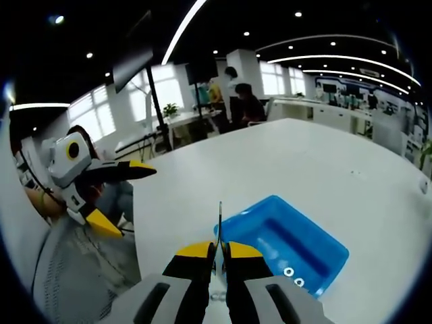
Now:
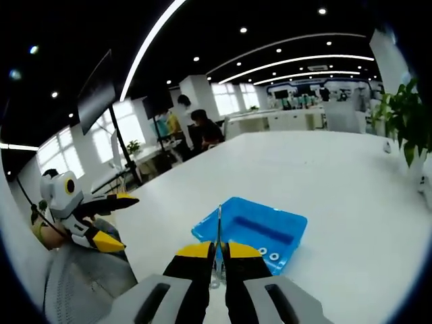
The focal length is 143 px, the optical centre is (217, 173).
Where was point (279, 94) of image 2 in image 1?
[327, 88]
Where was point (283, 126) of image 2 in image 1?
[326, 121]
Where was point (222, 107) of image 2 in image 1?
[268, 87]
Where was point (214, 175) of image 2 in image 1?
[252, 157]
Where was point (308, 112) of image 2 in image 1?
[354, 114]
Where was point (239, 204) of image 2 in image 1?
[278, 206]
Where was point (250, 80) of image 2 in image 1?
[299, 66]
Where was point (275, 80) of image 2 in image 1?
[324, 72]
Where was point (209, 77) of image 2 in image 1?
[258, 55]
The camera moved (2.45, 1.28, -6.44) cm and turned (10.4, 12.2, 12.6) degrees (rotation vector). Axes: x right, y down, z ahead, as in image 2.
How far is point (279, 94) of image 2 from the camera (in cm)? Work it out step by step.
Match in image 1: (327, 88)
Lens distortion: too large to triangulate
Depth ≈ 457.9 cm
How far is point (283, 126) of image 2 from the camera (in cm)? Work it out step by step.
Match in image 1: (326, 121)
Lens distortion: too large to triangulate
Depth ≈ 242.1 cm
